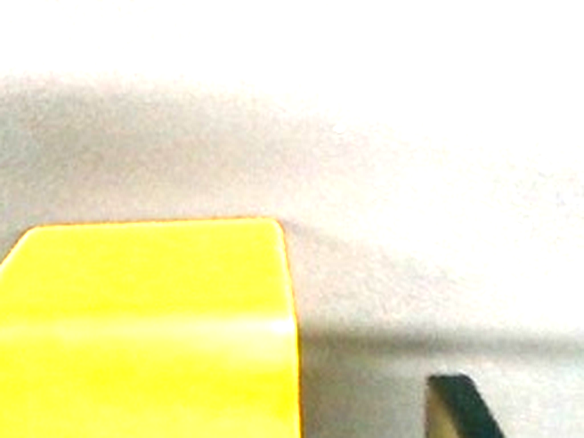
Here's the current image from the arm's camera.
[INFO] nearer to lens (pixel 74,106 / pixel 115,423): Pixel 115,423.
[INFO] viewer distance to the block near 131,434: 12.8 centimetres.
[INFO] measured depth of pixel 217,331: 12.6 centimetres.
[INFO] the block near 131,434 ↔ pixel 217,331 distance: 1.9 centimetres.
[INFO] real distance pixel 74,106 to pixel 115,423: 6.6 centimetres.
